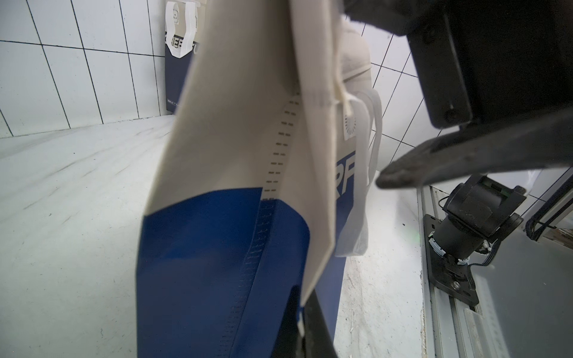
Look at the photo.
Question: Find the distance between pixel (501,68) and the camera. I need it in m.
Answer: 0.089

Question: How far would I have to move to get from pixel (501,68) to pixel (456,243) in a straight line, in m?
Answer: 0.354

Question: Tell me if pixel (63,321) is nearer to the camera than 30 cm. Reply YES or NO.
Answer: YES

